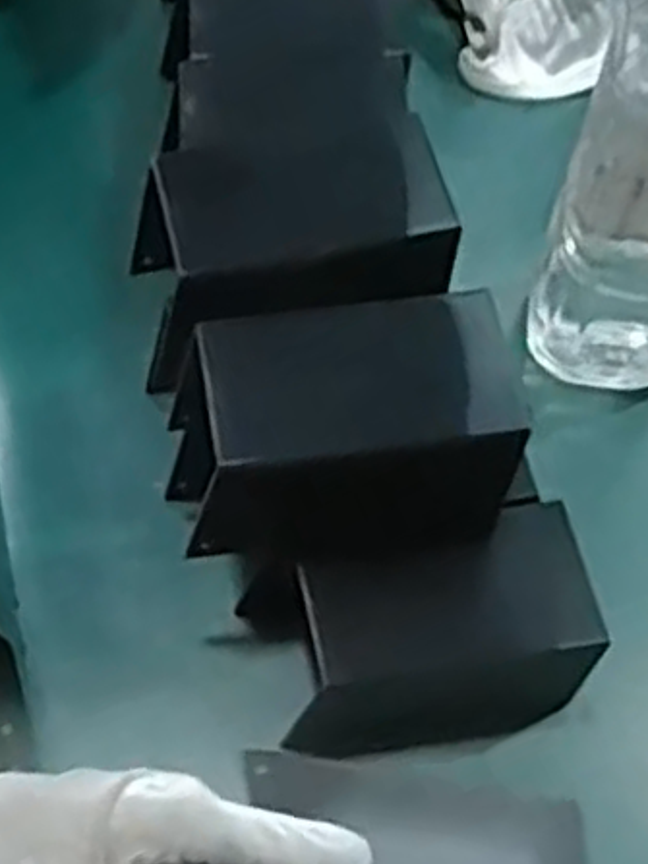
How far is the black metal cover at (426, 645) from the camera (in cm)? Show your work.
Opposite edges: (284, 735), (608, 645)
Actual span: about 11.4 cm
Span in pixels = sqrt((608 - 284)^2 + (735 - 645)^2) = 336 px
Focal length: about 1210 px
Depth = focal length * actual span / span in pixels = 1210 * 11.4 / 336 = 41.1 cm
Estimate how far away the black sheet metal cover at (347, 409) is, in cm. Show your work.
Opposite edges: (183, 431), (530, 429)
Actual span: about 11.1 cm
Span in pixels = sqrt((530 - 183)^2 + (431 - 429)^2) = 347 px
Depth = focal length * actual span / span in pixels = 1210 * 11.1 / 347 = 38.7 cm
